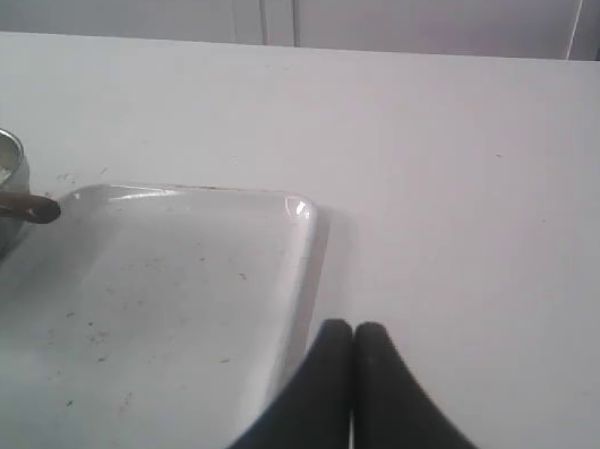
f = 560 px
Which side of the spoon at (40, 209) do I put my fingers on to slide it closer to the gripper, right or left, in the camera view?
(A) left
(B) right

A

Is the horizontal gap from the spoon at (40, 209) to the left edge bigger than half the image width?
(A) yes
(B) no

B

